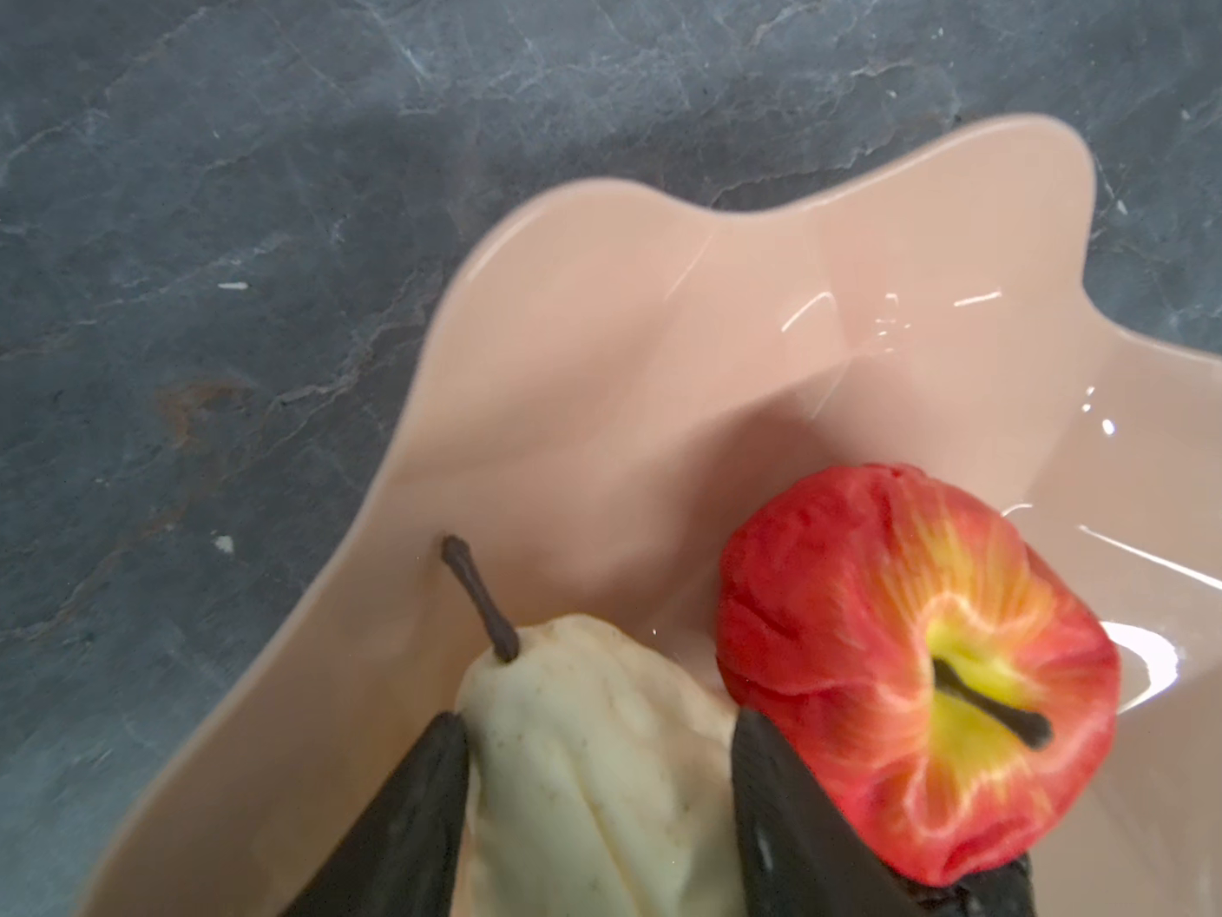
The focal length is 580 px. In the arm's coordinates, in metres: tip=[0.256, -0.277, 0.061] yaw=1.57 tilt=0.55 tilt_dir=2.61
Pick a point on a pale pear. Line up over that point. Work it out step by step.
Pale pear: pixel (588, 759)
Spot straight below the gripper: (598, 741)
Error right in the picture ~ -0.004 m
Error up in the picture ~ 0.003 m
Picture right, in the arm's axes = (cos(yaw), sin(yaw)) = (cos(1.57), sin(1.57)) = (0.001, 1.000)
Picture up, in the arm's axes = (-sin(yaw), cos(yaw)) = (-1.000, 0.001)
Move = error right * picture right + error up * picture up = -0.004 * (0.001, 1.000) + 0.003 * (-1.000, 0.001) = (-0.003, -0.004) m
Target = tip + move = (0.256, -0.277) + (-0.003, -0.004) = (0.253, -0.281) m
Length of the move = sqrt((-0.003)**2 + (-0.004)**2) = 0.005 m
Lined up before moving (within 0.02 m)? 0.005 < 0.02, so yes
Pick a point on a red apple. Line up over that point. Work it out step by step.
Red apple: pixel (902, 668)
Spot straight below the gripper: (598, 741)
Error right in the picture ~ 0.052 m
Error up in the picture ~ 0.008 m
Picture right, in the arm's axes = (cos(yaw), sin(yaw)) = (cos(1.57), sin(1.57)) = (0.001, 1.000)
Picture up, in the arm's axes = (-sin(yaw), cos(yaw)) = (-1.000, 0.001)
Move = error right * picture right + error up * picture up = 0.052 * (0.001, 1.000) + 0.008 * (-1.000, 0.001) = (-0.008, 0.052) m
Target = tip + move = (0.256, -0.277) + (-0.008, 0.052) = (0.248, -0.225) m
Length of the move = sqrt((-0.008)**2 + 0.052**2) = 0.053 m
Lined up before moving (within 0.02 m)? 0.053 >= 0.02, so no
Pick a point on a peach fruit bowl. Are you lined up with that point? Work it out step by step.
Peach fruit bowl: pixel (767, 253)
Spot straight below the gripper: (598, 741)
Error right in the picture ~ 0.036 m
Error up in the picture ~ 0.077 m
Picture right, in the arm's axes = (cos(yaw), sin(yaw)) = (cos(1.57), sin(1.57)) = (0.001, 1.000)
Picture up, in the arm's axes = (-sin(yaw), cos(yaw)) = (-1.000, 0.001)
Move = error right * picture right + error up * picture up = 0.036 * (0.001, 1.000) + 0.077 * (-1.000, 0.001) = (-0.077, 0.036) m
Target = tip + move = (0.256, -0.277) + (-0.077, 0.036) = (0.179, -0.241) m
Length of the move = sqrt((-0.077)**2 + 0.036**2) = 0.085 m
Lined up (within 0.02 m)? 0.085 >= 0.02, so no
